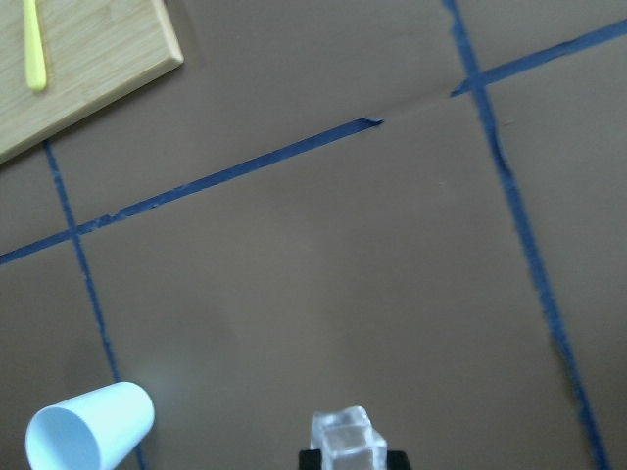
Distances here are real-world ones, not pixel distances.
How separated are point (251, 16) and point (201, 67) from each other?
6.1 cm

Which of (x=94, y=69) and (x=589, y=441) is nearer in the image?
(x=589, y=441)

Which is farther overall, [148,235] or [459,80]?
[148,235]

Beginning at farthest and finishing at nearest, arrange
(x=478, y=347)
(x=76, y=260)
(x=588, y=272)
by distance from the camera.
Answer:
(x=76, y=260)
(x=478, y=347)
(x=588, y=272)

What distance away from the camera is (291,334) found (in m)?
0.389

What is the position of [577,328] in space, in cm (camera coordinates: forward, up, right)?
(32.4, -6.8, 18.8)

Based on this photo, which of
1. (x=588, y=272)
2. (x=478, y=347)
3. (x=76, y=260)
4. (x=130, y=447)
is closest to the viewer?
(x=588, y=272)

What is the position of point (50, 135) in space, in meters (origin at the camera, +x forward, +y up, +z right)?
(0.445, 0.097, -0.260)

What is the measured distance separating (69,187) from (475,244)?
15.09 inches

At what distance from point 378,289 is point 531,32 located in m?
0.219

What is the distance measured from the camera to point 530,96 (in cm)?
32.4

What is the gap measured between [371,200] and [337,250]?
50 mm

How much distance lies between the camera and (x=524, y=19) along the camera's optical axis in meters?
0.323

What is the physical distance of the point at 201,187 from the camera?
40.5 cm

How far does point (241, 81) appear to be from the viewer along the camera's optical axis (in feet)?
1.273

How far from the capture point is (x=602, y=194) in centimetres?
31.5

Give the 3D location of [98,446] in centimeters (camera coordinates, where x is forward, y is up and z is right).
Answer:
(35.2, -16.6, -16.8)

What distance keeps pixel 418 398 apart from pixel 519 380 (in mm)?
77

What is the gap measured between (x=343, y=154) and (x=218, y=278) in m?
0.156

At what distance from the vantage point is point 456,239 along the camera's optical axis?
0.345 metres

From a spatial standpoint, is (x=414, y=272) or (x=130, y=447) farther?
(x=130, y=447)

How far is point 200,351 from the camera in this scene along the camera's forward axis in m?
0.416

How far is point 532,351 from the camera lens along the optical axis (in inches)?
13.14
